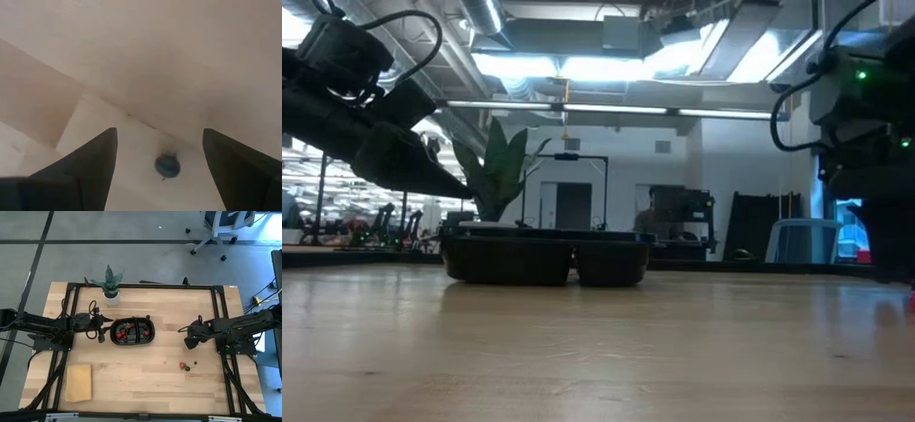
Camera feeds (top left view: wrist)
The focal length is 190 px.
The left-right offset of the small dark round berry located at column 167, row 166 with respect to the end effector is 0.3 centimeters to the right.
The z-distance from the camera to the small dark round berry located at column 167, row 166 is 11.9 centimeters.
